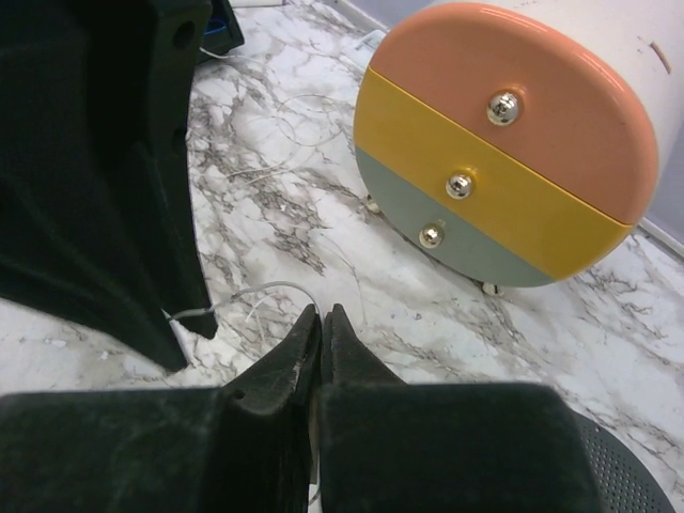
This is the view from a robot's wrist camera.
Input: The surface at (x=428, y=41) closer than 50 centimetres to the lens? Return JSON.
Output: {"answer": true}
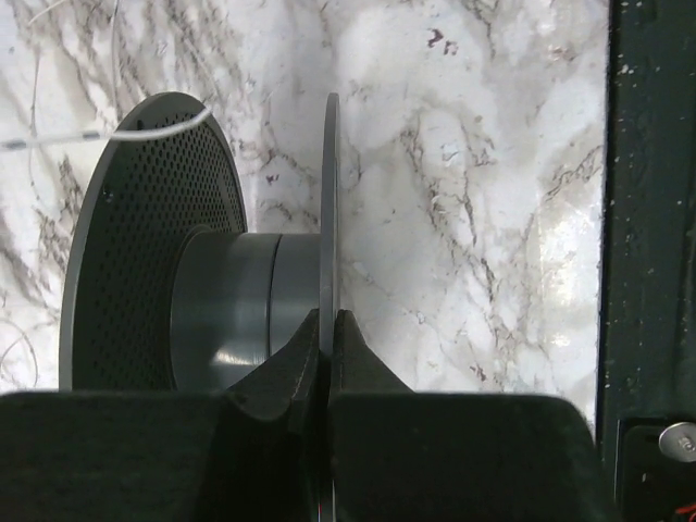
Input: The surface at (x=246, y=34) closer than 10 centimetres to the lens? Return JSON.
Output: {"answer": false}
